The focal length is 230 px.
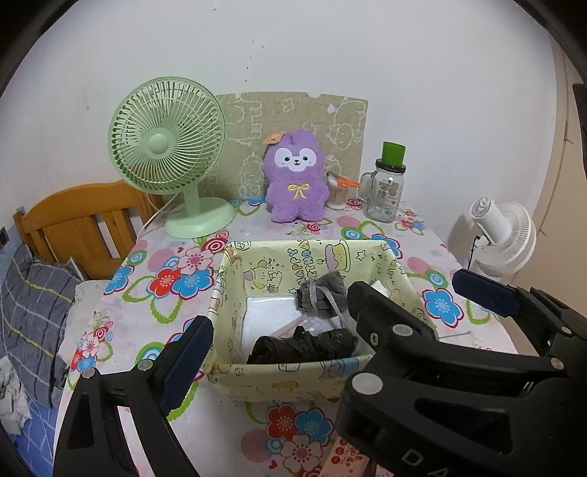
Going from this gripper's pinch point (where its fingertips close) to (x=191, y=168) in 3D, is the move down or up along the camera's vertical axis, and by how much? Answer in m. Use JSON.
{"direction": "up", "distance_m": 0.182}

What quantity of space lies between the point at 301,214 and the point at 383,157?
0.744 ft

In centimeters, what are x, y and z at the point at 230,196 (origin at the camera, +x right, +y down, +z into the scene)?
(-17.8, -16.3, 58.6)

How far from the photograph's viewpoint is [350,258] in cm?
27.2

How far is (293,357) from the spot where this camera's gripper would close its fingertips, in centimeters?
7.8

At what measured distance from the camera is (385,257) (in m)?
0.260

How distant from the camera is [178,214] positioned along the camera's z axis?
0.476m

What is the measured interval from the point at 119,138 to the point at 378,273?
0.457 metres

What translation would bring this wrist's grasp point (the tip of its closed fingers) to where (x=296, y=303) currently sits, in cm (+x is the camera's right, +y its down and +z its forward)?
(0.1, 2.8, 16.5)

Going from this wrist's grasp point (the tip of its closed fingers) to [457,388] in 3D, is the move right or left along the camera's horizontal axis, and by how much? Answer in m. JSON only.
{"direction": "right", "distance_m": 0.047}

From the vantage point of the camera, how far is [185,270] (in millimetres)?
358

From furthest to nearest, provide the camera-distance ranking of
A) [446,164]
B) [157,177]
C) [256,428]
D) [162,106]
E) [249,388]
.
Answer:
[446,164] → [157,177] → [162,106] → [256,428] → [249,388]

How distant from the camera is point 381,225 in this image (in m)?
0.496

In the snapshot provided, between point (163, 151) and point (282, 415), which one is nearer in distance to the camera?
point (282, 415)

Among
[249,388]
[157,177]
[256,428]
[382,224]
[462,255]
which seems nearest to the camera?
[249,388]

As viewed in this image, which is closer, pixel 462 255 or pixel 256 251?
pixel 256 251

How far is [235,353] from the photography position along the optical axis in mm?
207

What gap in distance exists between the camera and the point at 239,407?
0.636 feet

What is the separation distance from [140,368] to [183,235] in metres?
0.419

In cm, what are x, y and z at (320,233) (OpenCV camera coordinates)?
(5.0, -4.7, 45.8)

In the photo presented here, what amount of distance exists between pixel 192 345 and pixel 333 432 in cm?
18.4

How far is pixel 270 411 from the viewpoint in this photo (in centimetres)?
19.4

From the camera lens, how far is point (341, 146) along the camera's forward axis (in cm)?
53.0

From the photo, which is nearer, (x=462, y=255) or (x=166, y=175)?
(x=166, y=175)

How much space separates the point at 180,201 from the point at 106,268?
451 millimetres

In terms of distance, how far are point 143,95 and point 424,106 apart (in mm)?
667

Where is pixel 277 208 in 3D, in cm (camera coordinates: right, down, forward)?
(-3.8, -10.2, 47.2)
